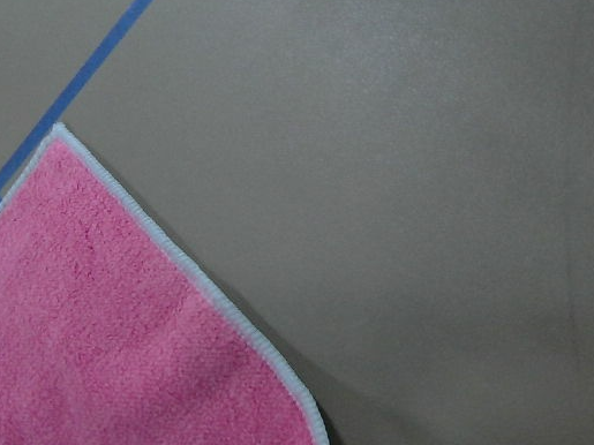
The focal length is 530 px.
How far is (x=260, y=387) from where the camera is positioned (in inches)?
7.73

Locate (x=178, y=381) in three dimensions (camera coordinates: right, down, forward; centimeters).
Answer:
(-4.7, 6.3, 20.9)

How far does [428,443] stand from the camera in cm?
17.3

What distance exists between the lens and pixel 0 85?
0.301m

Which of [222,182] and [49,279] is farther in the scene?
[49,279]

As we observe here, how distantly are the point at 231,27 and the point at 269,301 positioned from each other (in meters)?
0.126

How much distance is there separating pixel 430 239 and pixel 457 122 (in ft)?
0.141

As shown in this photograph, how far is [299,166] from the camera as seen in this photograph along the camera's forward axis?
0.695 feet

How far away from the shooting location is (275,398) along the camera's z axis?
0.194 meters

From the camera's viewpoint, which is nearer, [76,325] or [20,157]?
[76,325]

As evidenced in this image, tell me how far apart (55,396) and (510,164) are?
0.209m

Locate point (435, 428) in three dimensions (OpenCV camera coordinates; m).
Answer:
(0.045, 0.067, 0.173)

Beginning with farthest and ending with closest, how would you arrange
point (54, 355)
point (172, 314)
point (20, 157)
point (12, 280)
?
point (20, 157), point (12, 280), point (54, 355), point (172, 314)

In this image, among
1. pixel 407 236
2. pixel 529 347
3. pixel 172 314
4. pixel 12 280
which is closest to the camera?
pixel 529 347

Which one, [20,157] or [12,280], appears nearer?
[12,280]

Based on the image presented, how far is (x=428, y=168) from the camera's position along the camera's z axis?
0.191 metres

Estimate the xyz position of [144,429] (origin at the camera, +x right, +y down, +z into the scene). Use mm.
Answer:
(-61, 83, 212)

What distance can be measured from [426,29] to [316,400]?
143 mm

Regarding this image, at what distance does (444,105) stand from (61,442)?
8.25 inches

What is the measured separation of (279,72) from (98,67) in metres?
0.106

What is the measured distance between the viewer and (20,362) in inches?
9.66

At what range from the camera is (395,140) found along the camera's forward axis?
0.198 metres

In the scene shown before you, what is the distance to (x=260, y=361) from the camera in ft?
0.652
